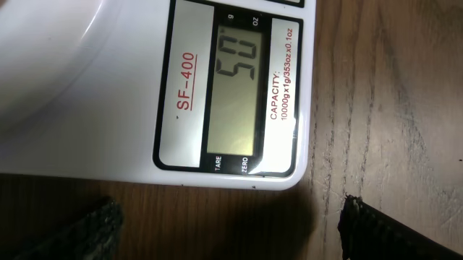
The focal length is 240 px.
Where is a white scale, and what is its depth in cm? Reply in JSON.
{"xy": [156, 87], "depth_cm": 9.0}
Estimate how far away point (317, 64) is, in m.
0.118
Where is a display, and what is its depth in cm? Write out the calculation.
Pixel: (239, 50)
Edges: (230, 154), (241, 28)
Apparent span = sqrt((241 - 230)^2 + (154 - 28)^2) = 126 px
Real span: about 5.2 cm
Depth = focal length * real span / apparent span = 240 * 5.2 / 126 = 9.9 cm
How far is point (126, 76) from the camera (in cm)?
8.8
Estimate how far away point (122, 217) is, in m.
0.104
